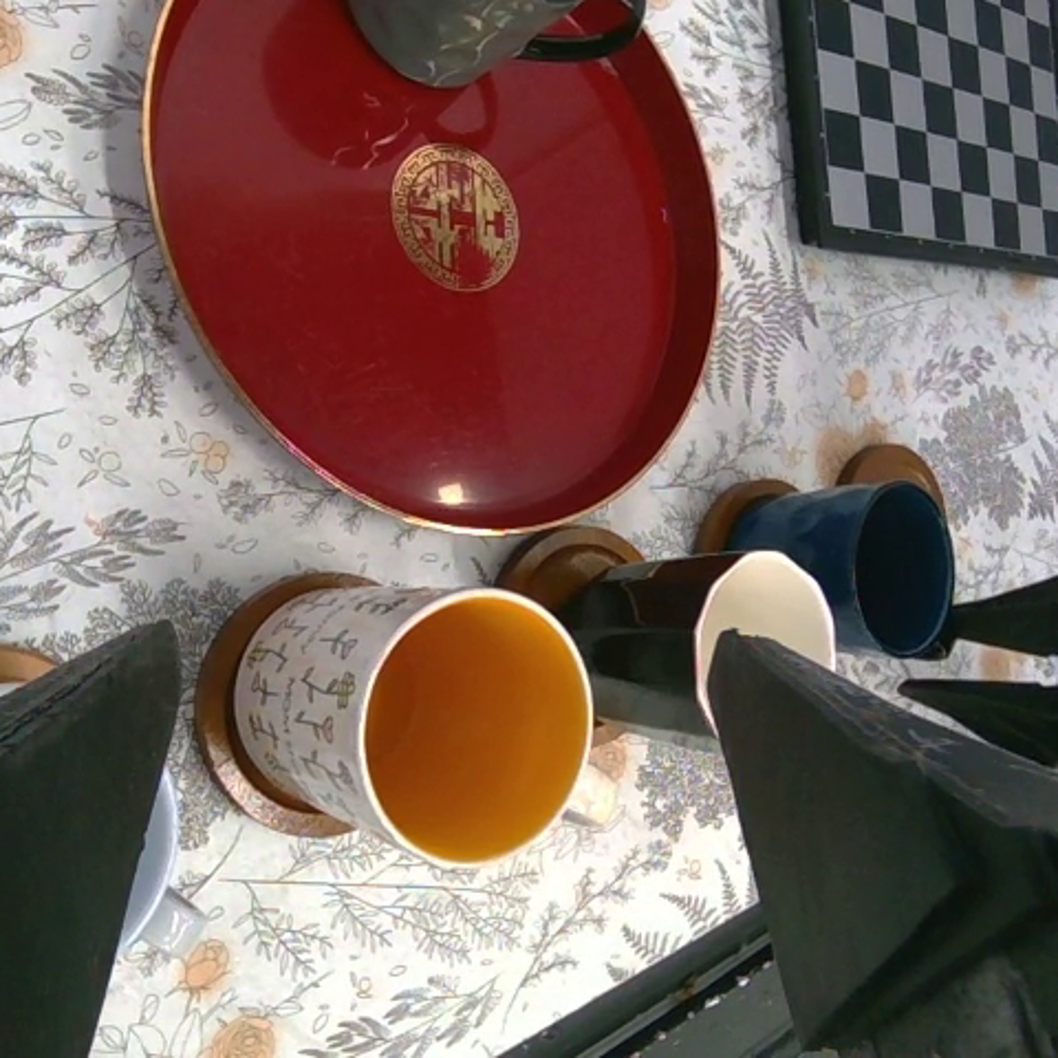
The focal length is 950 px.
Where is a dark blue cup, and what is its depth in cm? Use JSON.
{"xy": [862, 534], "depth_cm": 51.3}
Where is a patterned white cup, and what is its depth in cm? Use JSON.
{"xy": [413, 695], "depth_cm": 38.3}
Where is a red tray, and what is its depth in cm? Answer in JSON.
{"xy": [439, 243], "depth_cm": 44.1}
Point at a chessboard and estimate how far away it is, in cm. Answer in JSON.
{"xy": [926, 78], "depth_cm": 62.6}
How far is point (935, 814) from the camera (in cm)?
8.2
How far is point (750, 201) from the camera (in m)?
0.561
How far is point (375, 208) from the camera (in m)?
0.424
